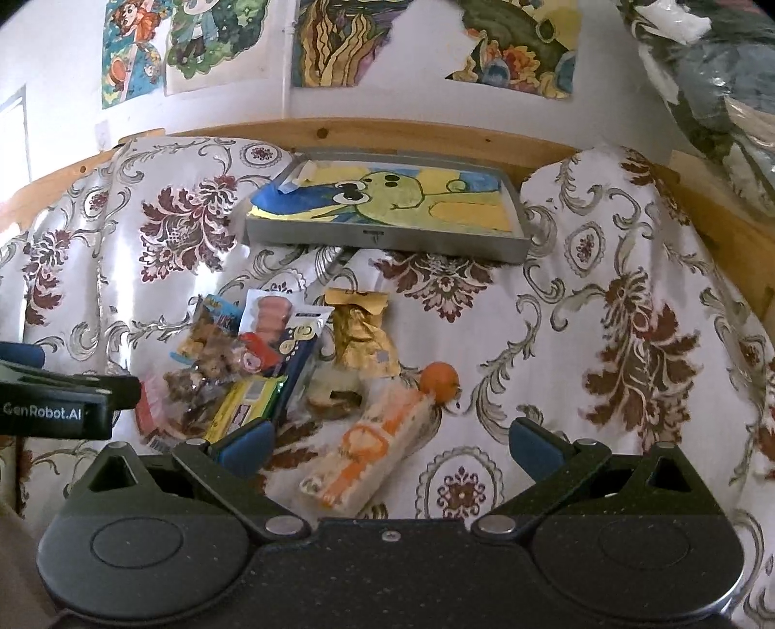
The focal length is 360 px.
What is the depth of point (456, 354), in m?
0.35
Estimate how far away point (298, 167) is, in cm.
55.3
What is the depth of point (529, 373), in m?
0.33
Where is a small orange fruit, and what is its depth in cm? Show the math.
Position in the image: (440, 381)
Edge pixels: (424, 368), (457, 395)
Size in pixels = √((457 - 424)² + (395 - 368)²) = 43 px
Actual size ≈ 3.8 cm
Distance from the camera = focal length · actual size / size in pixels = 360 · 3.8 / 43 = 31.8 cm
